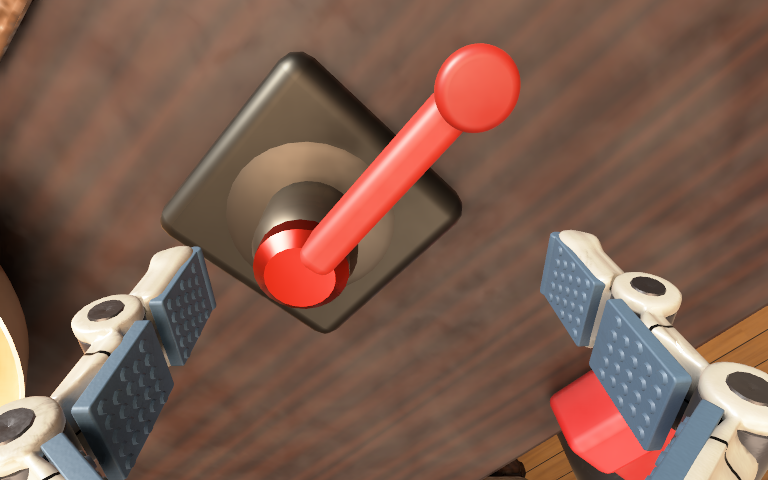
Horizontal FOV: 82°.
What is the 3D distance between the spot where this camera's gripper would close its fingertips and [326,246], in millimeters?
49

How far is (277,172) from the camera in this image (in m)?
0.227

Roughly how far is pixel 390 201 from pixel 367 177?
0.013 m

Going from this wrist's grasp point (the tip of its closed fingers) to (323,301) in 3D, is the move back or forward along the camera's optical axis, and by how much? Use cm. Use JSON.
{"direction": "forward", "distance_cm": 6.6}

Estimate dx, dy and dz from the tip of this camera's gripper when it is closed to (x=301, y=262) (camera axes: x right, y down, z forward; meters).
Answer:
(-0.034, 0.001, 0.050)

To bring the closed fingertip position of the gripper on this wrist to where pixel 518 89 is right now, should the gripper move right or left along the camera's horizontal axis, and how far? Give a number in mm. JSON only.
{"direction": "right", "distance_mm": 48}

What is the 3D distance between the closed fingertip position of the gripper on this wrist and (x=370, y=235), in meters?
0.108

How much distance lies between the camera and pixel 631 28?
21.8cm

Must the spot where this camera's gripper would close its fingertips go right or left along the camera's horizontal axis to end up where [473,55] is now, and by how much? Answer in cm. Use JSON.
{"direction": "right", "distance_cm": 3.1}

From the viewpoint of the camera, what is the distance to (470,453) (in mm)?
379

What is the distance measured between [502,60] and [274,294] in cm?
13.5

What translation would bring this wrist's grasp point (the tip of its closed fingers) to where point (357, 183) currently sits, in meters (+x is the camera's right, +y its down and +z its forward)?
(-0.009, -0.032, 0.038)

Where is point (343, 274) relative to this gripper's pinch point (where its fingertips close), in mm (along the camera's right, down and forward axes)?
(-17, 7, 62)

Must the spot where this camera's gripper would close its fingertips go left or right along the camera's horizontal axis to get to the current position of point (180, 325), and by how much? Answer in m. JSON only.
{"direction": "left", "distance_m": 0.052}

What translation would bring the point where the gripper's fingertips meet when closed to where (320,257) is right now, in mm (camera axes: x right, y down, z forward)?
(-25, -2, 46)

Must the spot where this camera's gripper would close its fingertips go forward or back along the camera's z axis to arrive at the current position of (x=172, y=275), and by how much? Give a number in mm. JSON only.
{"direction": "back", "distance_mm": 22}

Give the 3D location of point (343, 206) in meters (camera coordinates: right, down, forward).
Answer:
(-0.016, -0.014, 0.178)

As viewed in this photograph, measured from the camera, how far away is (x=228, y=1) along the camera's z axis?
0.671 ft

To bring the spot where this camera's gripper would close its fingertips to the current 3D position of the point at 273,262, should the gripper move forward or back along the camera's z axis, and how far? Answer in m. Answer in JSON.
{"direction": "forward", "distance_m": 0.053}

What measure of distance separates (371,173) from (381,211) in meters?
0.016
